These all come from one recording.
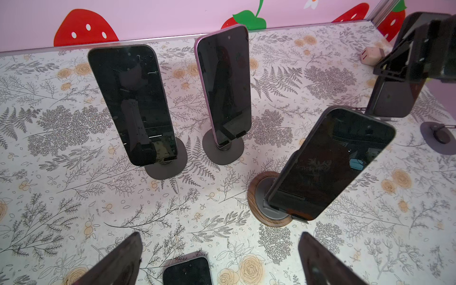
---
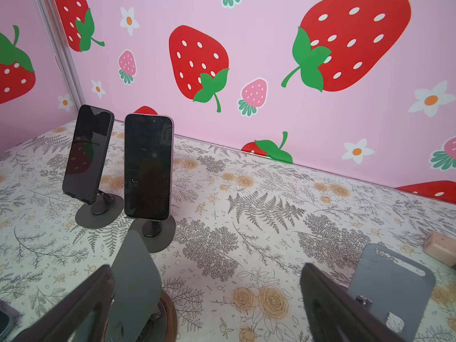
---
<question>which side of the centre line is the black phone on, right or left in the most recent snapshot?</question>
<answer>left</answer>
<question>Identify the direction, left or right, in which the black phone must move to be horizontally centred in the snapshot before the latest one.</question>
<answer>left</answer>
